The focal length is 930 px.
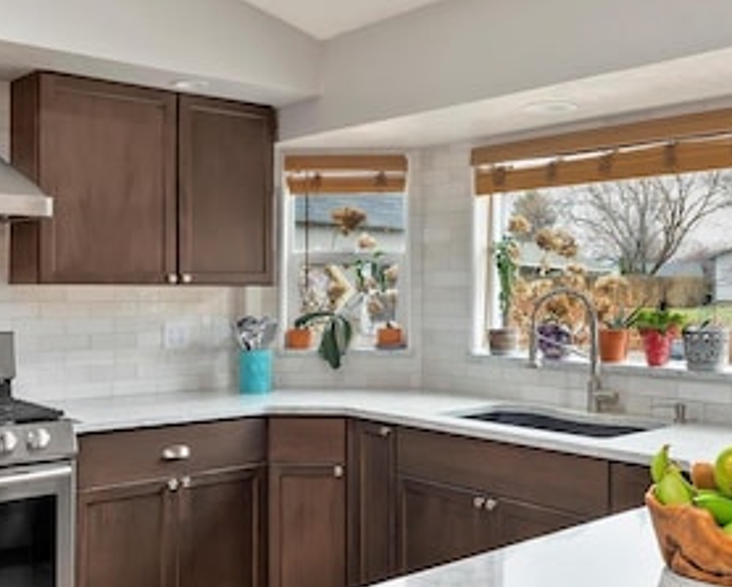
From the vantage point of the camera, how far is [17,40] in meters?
3.00

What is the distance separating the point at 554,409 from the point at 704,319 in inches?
25.9

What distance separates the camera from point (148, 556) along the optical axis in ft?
10.7

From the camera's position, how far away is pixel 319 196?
4200 mm

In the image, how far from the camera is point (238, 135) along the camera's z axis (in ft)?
12.7

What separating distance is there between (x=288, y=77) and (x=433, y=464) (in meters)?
1.61

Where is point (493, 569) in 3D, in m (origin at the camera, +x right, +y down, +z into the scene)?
(0.21, 0.44, 1.49)

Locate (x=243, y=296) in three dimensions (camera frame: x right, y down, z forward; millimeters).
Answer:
(-539, 9, 4172)

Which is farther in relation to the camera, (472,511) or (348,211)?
(348,211)

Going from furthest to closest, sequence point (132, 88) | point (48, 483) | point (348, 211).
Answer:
point (348, 211)
point (132, 88)
point (48, 483)

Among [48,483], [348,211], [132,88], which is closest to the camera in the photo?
[48,483]

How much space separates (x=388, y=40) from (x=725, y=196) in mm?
1353

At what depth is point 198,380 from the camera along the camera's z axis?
159 inches

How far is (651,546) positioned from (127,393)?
2.67m

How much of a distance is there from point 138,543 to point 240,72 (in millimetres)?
1747

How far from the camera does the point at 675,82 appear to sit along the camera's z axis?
9.19 ft

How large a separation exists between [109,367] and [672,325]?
7.20ft

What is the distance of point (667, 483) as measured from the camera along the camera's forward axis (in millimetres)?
1497

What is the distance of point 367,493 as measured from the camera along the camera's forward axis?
348 cm

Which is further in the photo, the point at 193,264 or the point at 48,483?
the point at 193,264

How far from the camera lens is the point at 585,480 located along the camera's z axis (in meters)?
2.73

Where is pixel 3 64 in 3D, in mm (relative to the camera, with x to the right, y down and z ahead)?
(-1247, -795, 3263)
